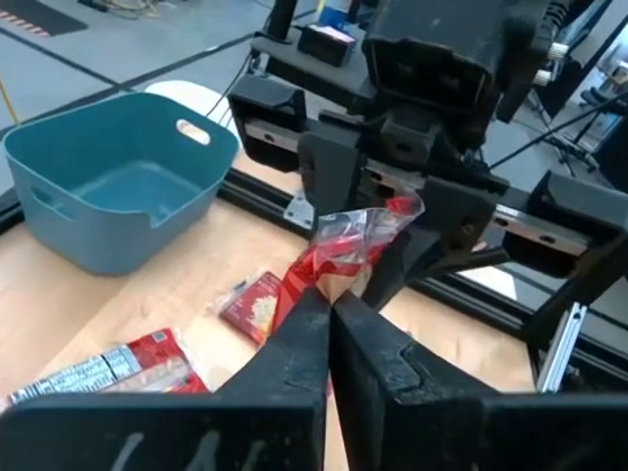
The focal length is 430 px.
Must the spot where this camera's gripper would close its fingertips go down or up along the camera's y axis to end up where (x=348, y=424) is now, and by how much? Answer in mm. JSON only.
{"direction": "down", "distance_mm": 18}

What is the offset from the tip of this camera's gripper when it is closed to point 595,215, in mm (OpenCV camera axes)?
(106, -28, 61)

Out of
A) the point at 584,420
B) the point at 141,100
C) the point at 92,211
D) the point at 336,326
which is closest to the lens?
the point at 584,420

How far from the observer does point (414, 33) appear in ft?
0.506

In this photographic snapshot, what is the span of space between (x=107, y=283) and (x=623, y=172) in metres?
4.299

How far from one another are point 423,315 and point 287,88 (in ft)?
1.672

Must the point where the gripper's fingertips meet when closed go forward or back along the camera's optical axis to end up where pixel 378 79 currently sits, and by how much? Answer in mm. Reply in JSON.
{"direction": "forward", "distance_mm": 79}

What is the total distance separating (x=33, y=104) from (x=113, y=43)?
1.049 meters

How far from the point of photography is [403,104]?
0.197m

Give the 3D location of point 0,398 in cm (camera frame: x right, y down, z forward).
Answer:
(-27.6, 14.3, 35.2)

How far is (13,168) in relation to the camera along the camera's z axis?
0.426 meters

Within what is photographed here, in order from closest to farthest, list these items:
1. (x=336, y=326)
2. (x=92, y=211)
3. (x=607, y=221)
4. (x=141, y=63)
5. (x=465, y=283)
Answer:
(x=336, y=326) → (x=607, y=221) → (x=92, y=211) → (x=465, y=283) → (x=141, y=63)

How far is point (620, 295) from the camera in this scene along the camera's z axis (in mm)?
2748

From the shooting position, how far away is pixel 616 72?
13.688ft

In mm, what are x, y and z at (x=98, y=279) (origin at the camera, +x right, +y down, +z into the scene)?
(-254, 52, 482)

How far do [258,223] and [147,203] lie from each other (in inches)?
6.72

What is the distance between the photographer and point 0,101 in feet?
6.349

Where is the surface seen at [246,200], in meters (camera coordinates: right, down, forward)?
(-0.109, -0.056, 0.677)

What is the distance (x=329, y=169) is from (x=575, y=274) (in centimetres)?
12.4

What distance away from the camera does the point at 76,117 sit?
52.0 centimetres

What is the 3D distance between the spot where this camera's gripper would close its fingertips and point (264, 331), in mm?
413

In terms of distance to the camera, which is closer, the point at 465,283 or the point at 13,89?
the point at 465,283

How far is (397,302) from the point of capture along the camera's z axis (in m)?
0.649

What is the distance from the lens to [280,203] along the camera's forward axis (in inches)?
27.88

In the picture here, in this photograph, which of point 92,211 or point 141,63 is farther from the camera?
point 141,63

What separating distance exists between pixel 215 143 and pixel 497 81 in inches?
20.95

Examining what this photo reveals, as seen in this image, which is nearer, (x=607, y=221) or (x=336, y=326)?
(x=336, y=326)
